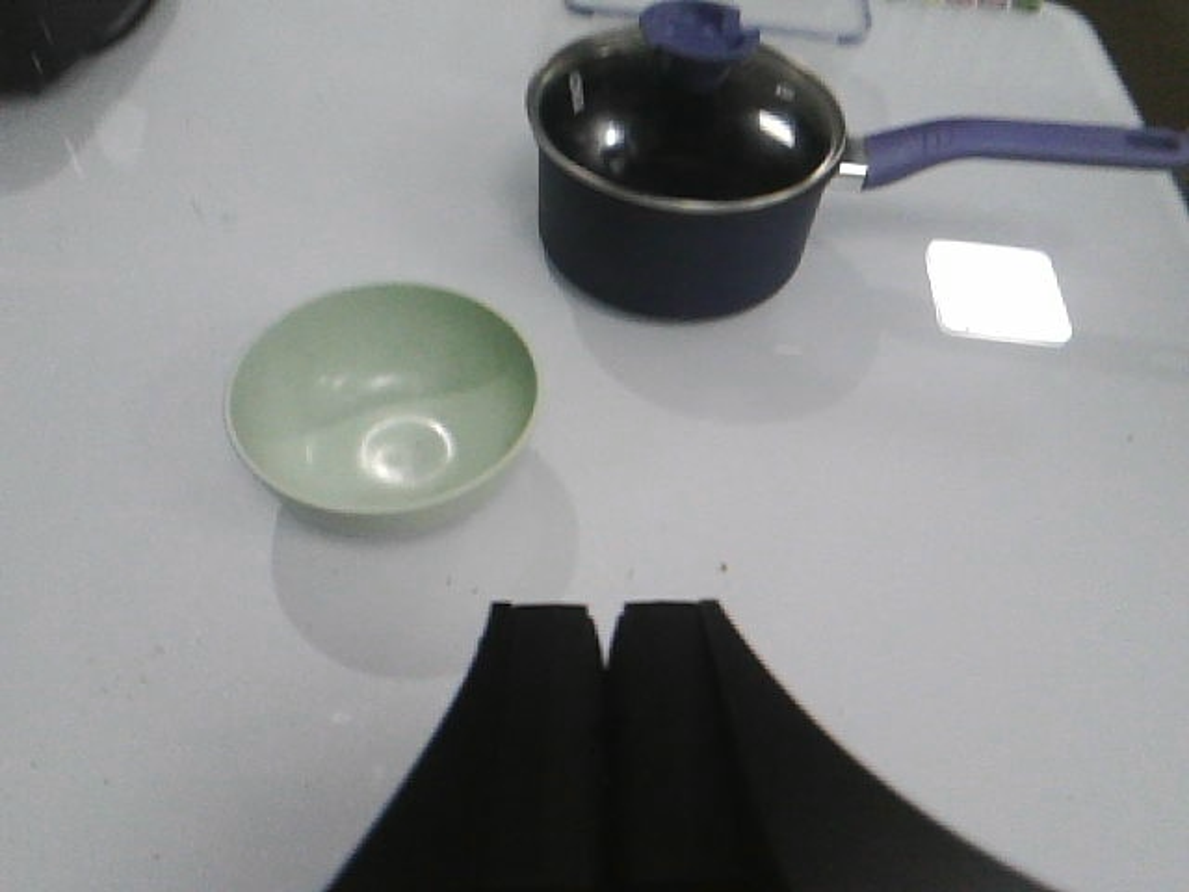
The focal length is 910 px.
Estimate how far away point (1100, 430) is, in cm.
48.8
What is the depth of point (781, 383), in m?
0.495
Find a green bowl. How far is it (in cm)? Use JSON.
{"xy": [381, 407], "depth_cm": 46.8}
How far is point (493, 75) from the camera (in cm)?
66.7
